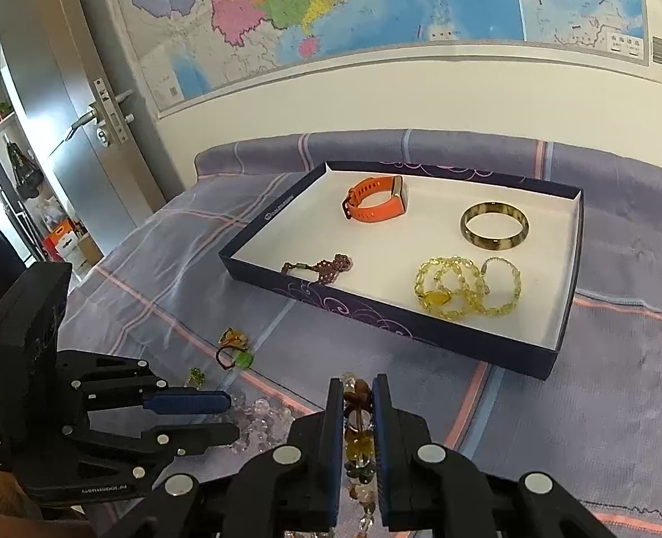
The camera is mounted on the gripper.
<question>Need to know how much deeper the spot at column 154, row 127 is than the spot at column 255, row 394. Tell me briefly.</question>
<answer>Something like 53 cm.</answer>
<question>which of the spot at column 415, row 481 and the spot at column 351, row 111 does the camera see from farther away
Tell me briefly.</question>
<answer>The spot at column 351, row 111 is the farther one.</answer>
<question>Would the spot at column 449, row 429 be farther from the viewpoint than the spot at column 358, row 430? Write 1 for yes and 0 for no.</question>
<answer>1</answer>
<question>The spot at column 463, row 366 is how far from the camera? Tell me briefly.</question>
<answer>Estimated at 20 cm.</answer>
